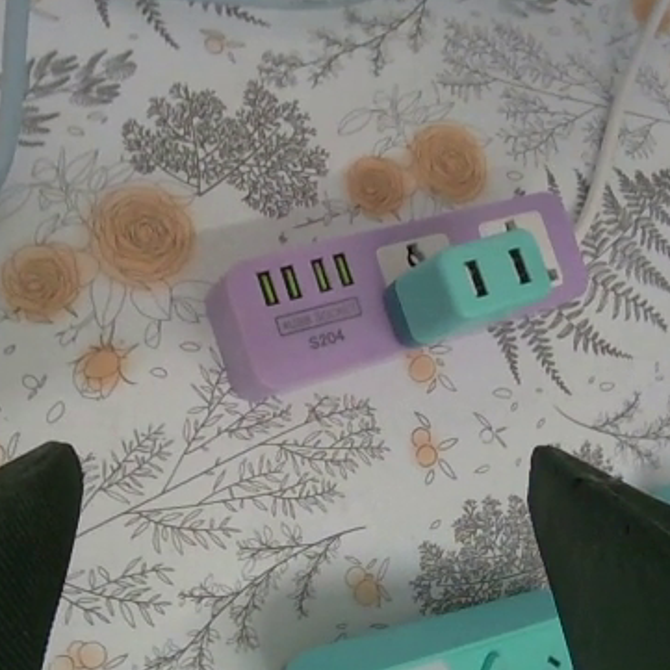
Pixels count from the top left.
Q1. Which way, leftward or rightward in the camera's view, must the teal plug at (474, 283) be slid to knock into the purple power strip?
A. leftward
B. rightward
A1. A

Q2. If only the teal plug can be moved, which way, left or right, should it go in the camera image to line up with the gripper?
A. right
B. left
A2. B

